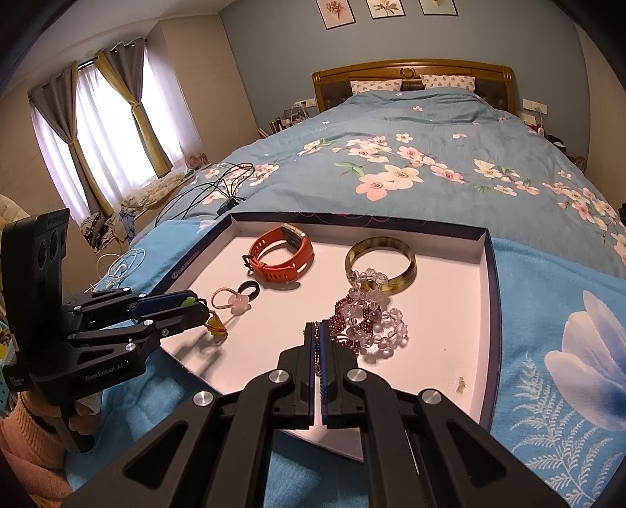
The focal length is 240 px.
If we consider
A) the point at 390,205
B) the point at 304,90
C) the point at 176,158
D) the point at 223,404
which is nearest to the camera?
the point at 223,404

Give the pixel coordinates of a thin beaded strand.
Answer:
[318,354]

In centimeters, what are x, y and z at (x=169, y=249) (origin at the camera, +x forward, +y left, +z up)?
(33.8, 23.5, 3.4)

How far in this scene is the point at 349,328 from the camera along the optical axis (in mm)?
167

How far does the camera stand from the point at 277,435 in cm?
12.1

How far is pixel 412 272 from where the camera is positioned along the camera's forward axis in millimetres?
183

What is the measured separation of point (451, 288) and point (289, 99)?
2676 mm

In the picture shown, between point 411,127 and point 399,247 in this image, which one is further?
point 411,127

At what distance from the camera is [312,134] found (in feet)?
3.070

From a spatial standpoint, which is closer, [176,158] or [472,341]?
[472,341]

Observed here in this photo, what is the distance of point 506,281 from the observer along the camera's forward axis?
0.496 feet

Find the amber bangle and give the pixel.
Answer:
[380, 260]

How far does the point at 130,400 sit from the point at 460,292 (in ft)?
1.003

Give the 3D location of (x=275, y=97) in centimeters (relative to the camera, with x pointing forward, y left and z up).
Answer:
(212.3, 42.9, 190.5)

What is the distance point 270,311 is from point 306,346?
0.104 metres

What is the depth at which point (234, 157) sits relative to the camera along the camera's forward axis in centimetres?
109.7

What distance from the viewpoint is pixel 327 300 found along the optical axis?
19.2cm

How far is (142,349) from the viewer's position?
110 mm

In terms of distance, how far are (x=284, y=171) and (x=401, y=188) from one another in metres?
0.317
